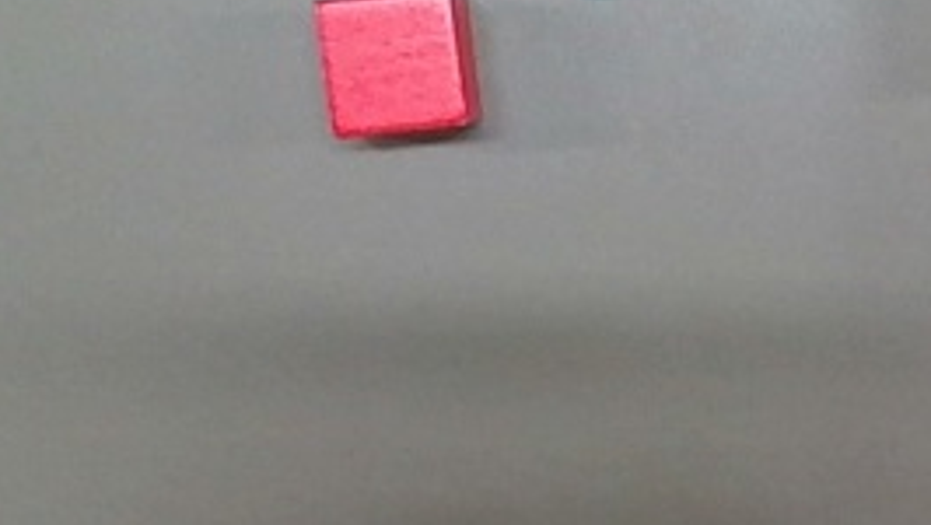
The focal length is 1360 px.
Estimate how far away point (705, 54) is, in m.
0.524
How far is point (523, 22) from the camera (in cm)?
52.1
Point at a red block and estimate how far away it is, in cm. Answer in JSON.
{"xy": [390, 47], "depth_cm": 47.6}
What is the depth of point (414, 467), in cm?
55.5
